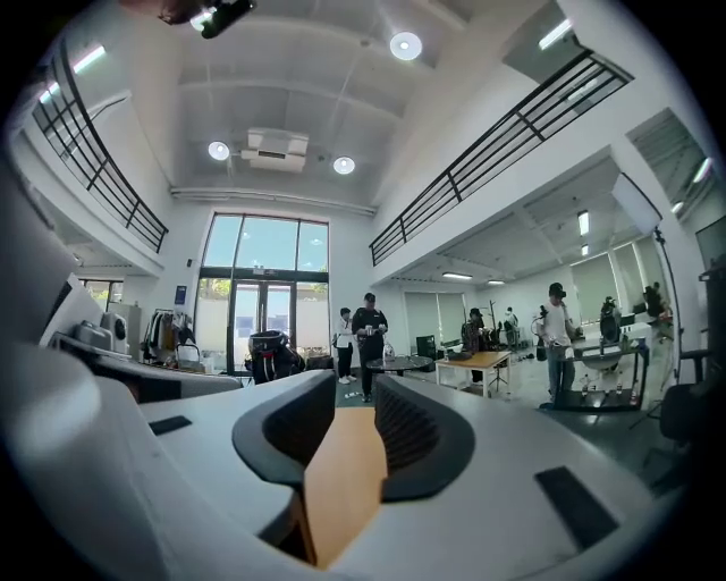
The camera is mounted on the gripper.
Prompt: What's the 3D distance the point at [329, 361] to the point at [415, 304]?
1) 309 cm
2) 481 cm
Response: 1)

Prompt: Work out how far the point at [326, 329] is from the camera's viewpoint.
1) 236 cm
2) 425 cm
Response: 2)

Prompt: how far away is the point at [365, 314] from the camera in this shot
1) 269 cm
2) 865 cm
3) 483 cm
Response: 1)

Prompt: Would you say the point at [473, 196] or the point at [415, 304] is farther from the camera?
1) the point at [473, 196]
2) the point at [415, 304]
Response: 2)

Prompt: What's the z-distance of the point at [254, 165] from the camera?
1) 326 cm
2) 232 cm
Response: 1)

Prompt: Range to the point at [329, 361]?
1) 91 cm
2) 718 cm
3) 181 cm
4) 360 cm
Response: 4)

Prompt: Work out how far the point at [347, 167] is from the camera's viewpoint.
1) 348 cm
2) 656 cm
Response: 1)

